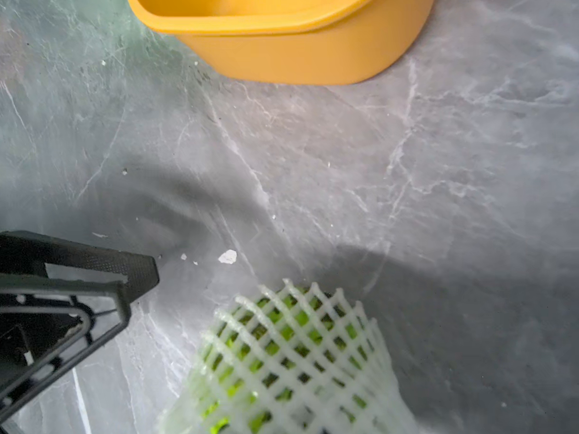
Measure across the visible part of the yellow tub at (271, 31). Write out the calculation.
Actual size ~ 12.5 cm
Opposite edges: (160, 32), (418, 32)
Size in pixels = 418 - 160 = 258 px
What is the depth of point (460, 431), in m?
0.141
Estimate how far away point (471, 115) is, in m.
0.152
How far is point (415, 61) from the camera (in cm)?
16.6
